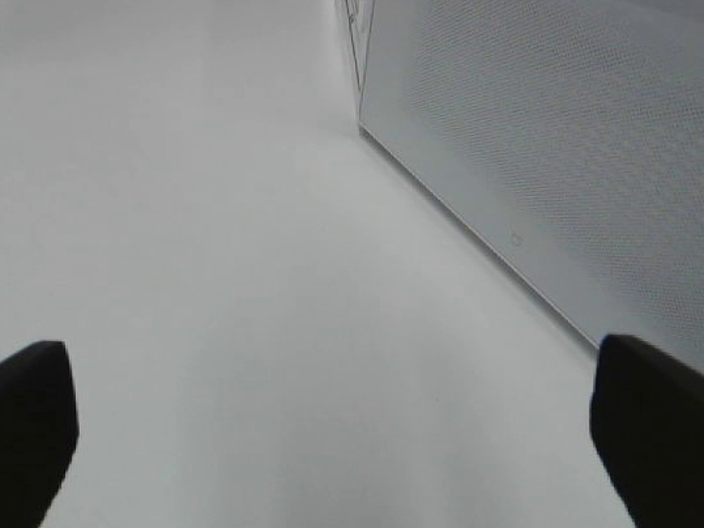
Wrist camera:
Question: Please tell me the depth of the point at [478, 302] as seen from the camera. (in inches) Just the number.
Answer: 16.5

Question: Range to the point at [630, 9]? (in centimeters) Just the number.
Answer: 28.9

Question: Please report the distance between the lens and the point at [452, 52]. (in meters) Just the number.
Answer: 0.392

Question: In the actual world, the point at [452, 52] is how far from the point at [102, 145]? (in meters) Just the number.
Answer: 0.272

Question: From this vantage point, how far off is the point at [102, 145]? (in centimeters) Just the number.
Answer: 48.4

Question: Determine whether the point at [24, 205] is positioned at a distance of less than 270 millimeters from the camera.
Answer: No.

